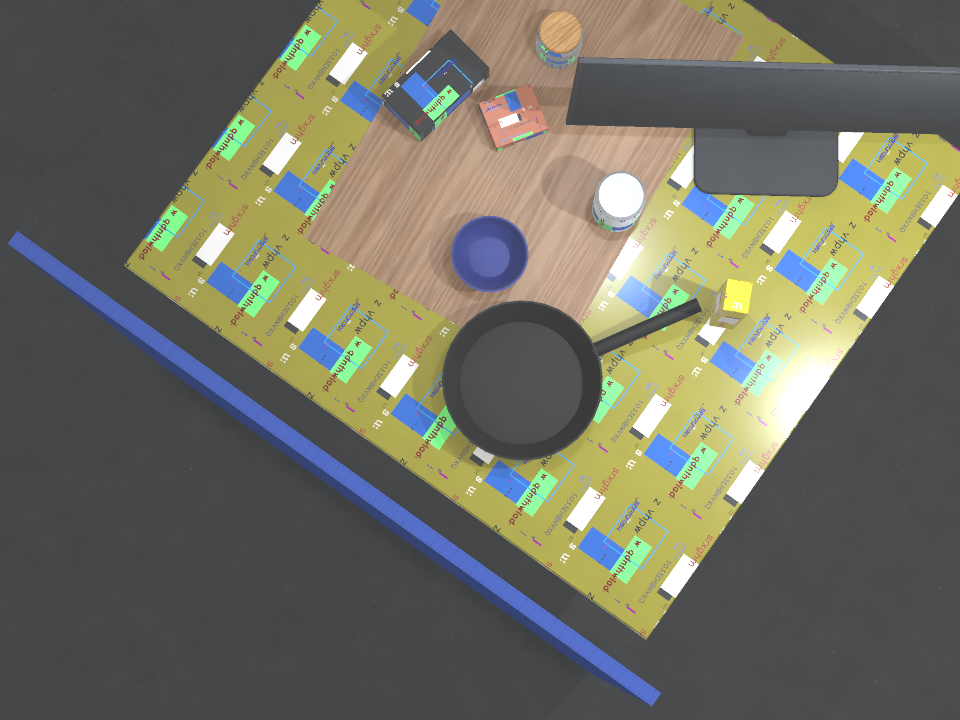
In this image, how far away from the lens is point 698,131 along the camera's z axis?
342.2 cm

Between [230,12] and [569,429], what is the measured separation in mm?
1403

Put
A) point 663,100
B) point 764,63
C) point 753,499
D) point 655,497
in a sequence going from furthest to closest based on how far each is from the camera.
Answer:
point 753,499
point 655,497
point 663,100
point 764,63

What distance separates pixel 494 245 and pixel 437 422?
0.283 metres

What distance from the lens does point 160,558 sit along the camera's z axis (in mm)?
4239

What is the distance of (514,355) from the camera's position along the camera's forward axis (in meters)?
3.389

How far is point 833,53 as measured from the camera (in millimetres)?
4352

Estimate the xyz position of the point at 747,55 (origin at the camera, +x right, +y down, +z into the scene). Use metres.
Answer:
(0.411, -0.467, 3.446)

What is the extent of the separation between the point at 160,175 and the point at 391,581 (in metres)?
0.897

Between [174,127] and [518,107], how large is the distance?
3.704ft

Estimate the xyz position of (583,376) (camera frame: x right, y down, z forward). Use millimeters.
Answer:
(156, 25, 3385)

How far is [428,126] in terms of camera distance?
337.4cm

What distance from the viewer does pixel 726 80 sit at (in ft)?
9.935

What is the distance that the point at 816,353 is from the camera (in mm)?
3397

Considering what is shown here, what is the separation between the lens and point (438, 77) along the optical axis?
11.094ft

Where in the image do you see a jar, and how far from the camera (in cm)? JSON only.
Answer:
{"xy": [559, 39], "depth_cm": 334.7}

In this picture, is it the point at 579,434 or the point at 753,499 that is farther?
the point at 753,499

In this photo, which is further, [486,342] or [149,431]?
[149,431]
